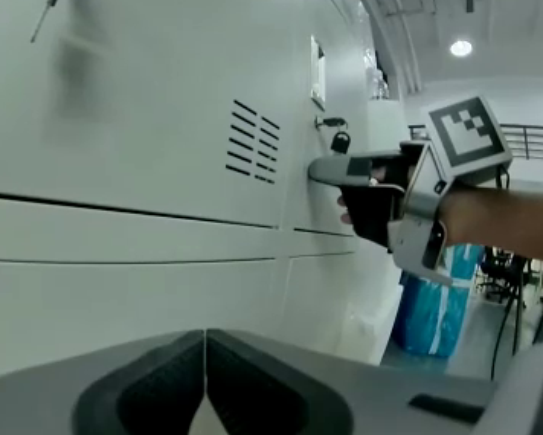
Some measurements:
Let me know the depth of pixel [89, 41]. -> 3.2 inches
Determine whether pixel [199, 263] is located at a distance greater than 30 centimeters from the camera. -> no
